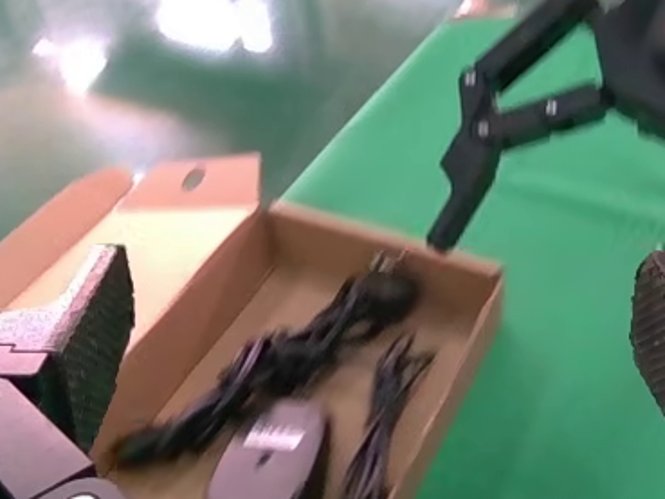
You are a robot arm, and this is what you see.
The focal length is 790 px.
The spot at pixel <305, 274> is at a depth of 22.2 inches.
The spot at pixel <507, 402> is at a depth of 18.5 inches.
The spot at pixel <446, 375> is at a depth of 19.1 inches.
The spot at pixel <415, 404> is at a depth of 18.7 inches.
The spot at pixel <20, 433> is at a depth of 4.0 inches.
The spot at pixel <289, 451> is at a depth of 16.6 inches.
